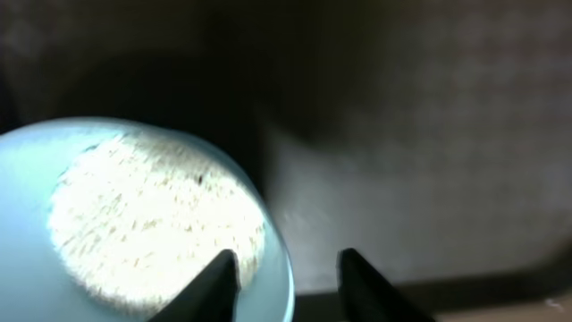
What is the projected distance from the fingertips to the bowl seen at (42, 296) along the approach direction? Answer: ~1.6 centimeters.
How far do the fingertips need to slide left or right to match up with the bowl seen at (42, 296)? Answer: Left: 10.7 centimeters.
Check the wrist cam and decide if the hand goes up or down to aim at the bowl seen at (42, 296). Answer: Down.
